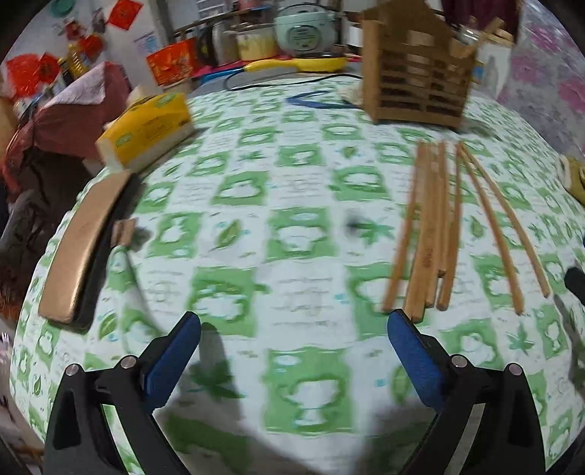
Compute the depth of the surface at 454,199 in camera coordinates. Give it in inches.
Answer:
6
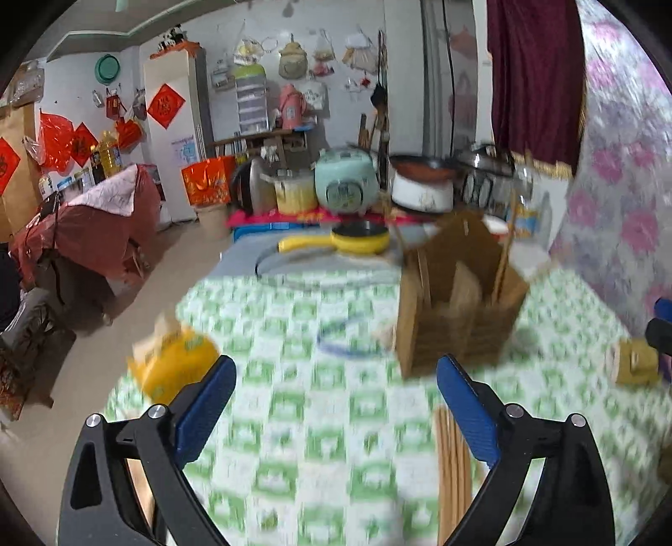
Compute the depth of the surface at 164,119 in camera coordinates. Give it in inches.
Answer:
59
